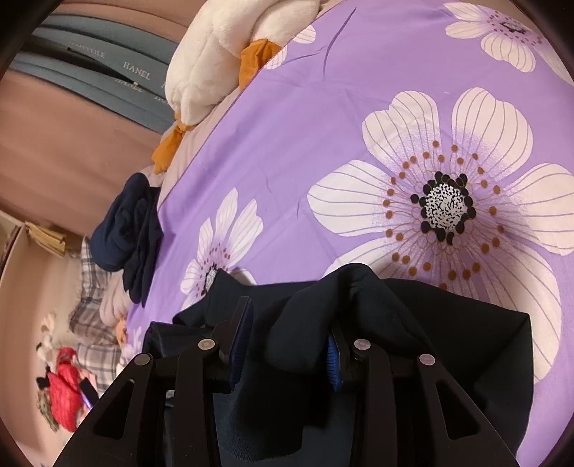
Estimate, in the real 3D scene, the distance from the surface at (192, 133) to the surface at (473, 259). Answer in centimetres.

57.0 centimetres

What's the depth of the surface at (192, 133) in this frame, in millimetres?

456 millimetres

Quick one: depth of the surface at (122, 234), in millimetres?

444 millimetres

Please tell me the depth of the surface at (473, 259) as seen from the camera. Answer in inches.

3.8 inches

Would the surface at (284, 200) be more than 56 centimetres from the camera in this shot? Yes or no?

no

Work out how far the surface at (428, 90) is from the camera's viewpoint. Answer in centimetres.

13.8 centimetres

